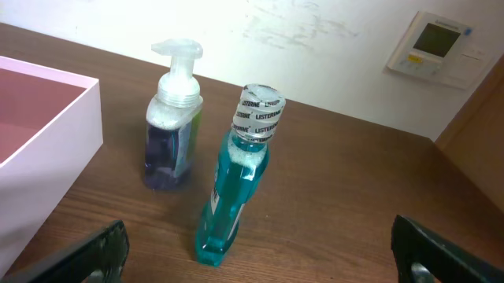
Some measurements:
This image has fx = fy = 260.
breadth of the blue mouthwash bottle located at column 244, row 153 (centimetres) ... 3.5
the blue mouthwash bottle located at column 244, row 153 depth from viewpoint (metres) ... 0.186
